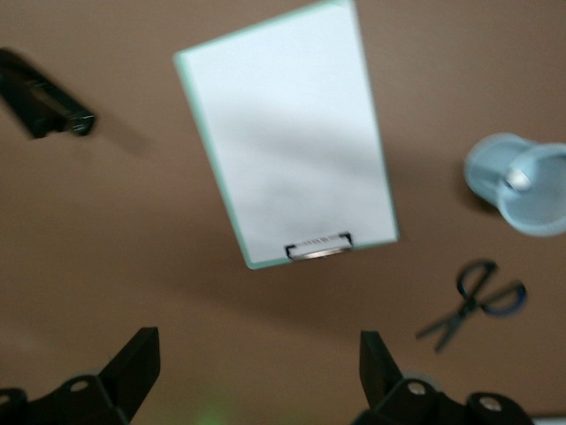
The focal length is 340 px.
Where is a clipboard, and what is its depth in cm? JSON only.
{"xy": [278, 88], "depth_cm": 42.7}
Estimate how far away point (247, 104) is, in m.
0.437
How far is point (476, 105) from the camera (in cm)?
40.7
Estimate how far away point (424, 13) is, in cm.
38.3
